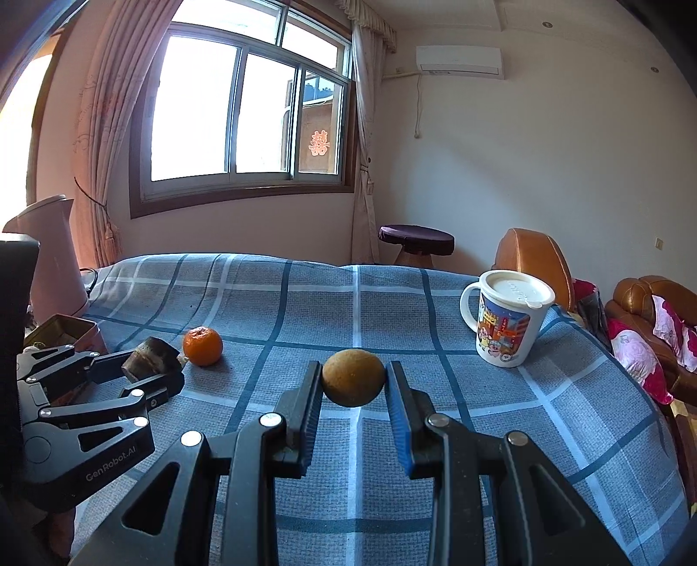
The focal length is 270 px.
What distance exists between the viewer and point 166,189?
1.00m

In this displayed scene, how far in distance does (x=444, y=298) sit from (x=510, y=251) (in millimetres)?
1137

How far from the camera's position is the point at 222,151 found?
4.048 ft

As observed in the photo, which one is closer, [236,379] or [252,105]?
[236,379]

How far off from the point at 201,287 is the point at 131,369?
0.905 ft

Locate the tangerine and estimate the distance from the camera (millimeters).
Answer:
[202, 346], 250 millimeters

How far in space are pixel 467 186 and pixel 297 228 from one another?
58.87 inches

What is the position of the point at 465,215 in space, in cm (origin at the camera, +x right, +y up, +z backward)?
(101.4, 75.1, -214.9)

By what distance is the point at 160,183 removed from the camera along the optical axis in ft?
3.15

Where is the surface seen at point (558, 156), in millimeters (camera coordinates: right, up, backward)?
(1745, 1211, -1489)

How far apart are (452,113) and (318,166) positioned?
1.31 metres

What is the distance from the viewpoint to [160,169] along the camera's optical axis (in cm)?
95.3

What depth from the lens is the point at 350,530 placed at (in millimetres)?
121

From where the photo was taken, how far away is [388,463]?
174mm

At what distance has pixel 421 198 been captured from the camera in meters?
2.29

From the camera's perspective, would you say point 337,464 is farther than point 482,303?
No

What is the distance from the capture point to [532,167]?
166.2 centimetres

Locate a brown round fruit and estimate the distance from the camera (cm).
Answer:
[354, 377], 10.5 cm

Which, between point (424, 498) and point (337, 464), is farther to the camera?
point (337, 464)
